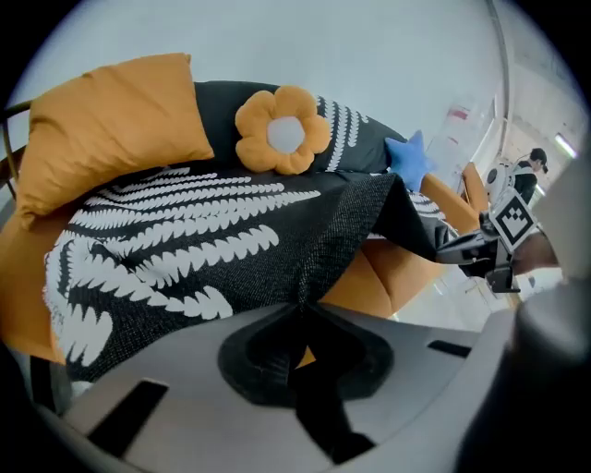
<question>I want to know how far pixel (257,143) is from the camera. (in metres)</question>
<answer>0.343 metres or so.</answer>
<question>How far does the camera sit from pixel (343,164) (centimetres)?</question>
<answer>Depth: 55.6 centimetres.</answer>
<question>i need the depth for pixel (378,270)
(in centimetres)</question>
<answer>Maybe 25.7 centimetres.</answer>
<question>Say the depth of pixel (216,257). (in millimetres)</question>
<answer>Maybe 157 millimetres.</answer>
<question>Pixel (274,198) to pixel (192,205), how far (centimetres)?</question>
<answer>That's roughly 16.8 centimetres.</answer>
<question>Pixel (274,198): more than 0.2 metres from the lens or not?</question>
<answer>yes</answer>
